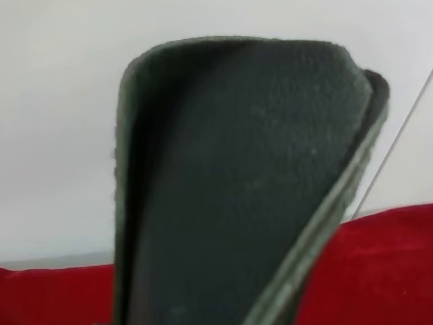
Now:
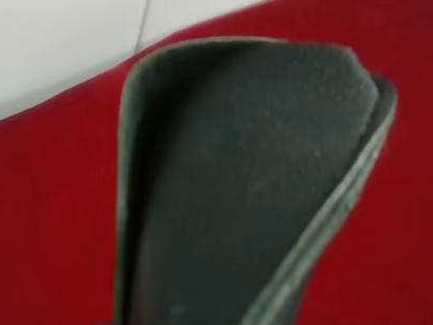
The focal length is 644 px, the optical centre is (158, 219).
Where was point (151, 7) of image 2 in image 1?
[370, 182]
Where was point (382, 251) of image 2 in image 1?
out of view
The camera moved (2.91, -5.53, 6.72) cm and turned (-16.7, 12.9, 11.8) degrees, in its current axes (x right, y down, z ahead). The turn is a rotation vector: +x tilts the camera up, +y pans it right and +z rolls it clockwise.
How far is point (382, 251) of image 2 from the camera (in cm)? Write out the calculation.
Same point in image 1: out of view, so can't triangulate
Depth ≈ 41.9 cm
